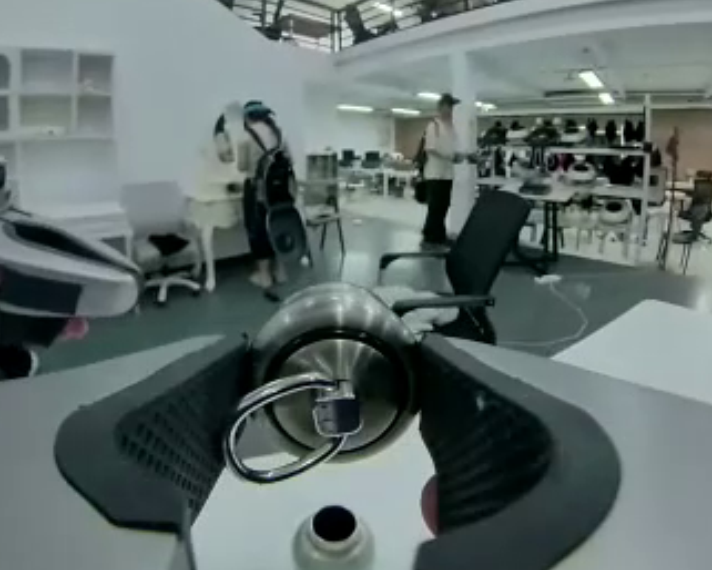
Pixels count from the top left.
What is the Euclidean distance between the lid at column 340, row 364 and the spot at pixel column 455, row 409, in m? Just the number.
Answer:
0.033
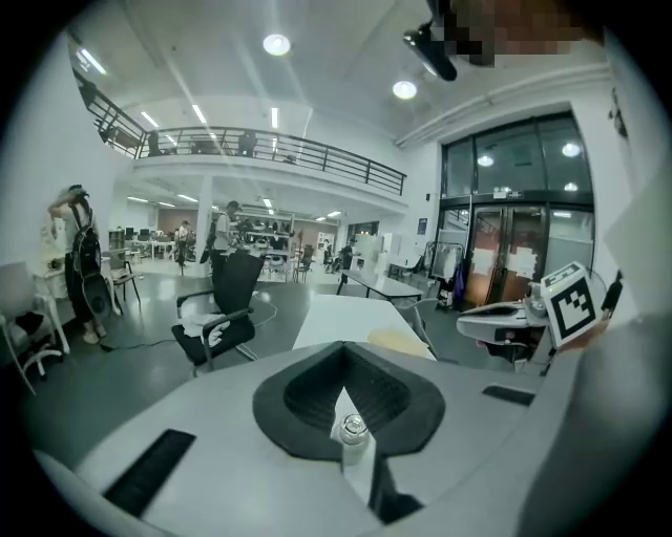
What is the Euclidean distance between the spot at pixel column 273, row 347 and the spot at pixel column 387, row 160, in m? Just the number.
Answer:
4.990
